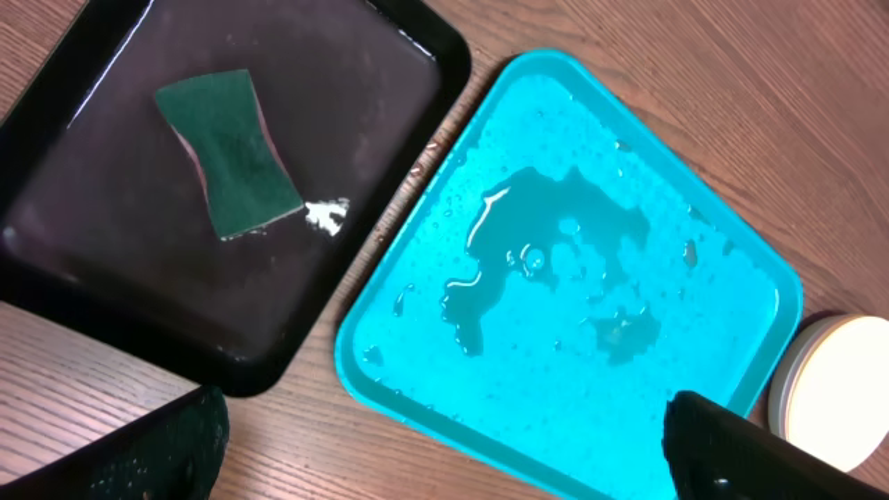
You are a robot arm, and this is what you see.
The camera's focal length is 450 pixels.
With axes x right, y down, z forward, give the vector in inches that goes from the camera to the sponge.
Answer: -5.3, -3.3, 10.0
